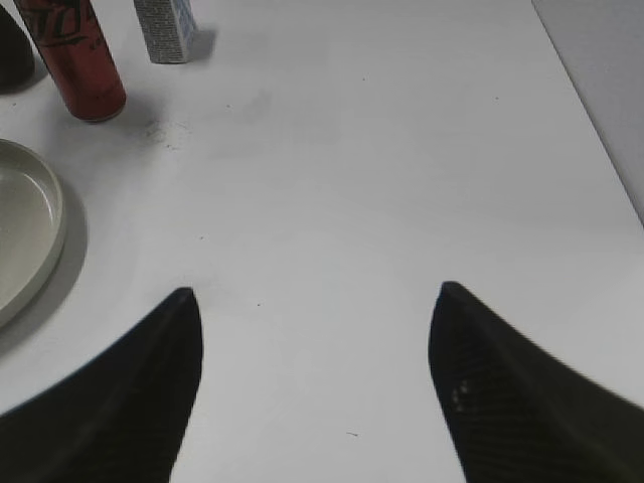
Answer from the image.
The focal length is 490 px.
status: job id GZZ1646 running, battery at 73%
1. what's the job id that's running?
the job id is GZZ1646.
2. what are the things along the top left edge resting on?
a white table
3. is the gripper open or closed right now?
open
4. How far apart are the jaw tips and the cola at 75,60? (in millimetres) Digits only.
423
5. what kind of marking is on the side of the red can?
dark lettering
